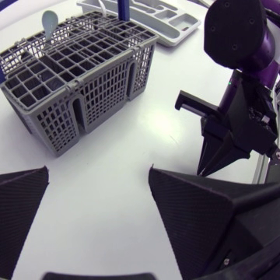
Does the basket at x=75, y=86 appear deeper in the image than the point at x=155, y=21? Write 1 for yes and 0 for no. 0
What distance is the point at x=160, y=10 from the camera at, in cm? roughly 47.2 cm
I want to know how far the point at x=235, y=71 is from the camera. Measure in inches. roughly 6.9 in
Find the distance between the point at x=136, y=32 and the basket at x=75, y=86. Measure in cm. roughly 14.5 cm
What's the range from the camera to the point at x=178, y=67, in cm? roughly 38.9 cm
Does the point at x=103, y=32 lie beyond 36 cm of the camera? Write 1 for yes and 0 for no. 0
